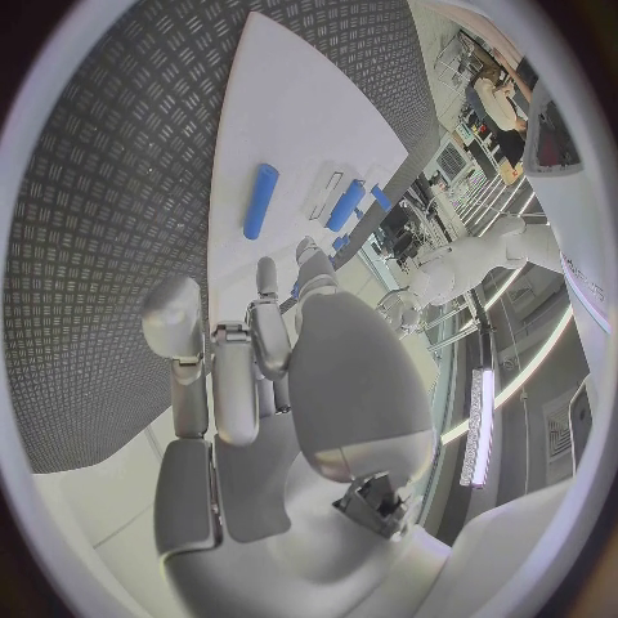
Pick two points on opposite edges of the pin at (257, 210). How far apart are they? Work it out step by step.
Actual size: about 4.8 cm
Opposite edges: (250, 238), (269, 165)
Size in pixels = sqrt((269 - 250)^2 + (238 - 165)^2) = 75 px
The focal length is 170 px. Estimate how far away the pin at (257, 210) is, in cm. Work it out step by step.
Depth = focal length * actual size / size in pixels = 170 * 4.8 / 75 = 10.9 cm
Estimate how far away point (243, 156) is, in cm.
8.8
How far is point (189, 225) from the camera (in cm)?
9.9
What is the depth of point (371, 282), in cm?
145.7
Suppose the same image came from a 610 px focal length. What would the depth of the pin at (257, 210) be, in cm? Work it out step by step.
Depth = focal length * actual size / size in pixels = 610 * 4.8 / 75 = 39.0 cm
